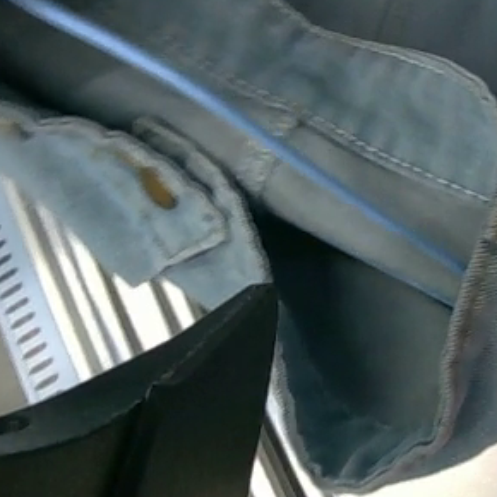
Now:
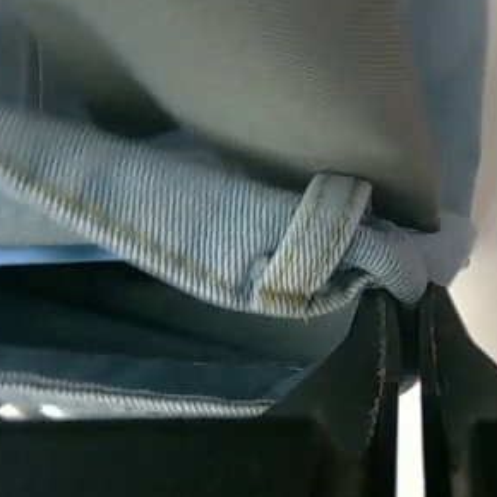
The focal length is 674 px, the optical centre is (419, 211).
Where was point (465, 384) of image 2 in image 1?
on the gripper
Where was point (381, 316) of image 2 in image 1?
on the gripper
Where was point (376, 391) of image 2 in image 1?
on the gripper
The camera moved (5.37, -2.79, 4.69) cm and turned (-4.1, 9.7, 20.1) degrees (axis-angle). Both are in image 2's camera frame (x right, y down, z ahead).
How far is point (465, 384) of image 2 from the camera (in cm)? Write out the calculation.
Same point in image 1: it moves with the camera, so can't triangulate
Depth ≈ 8.9 cm
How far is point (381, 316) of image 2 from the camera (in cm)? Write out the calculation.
Same point in image 1: it moves with the camera, so can't triangulate
Depth ≈ 11.9 cm
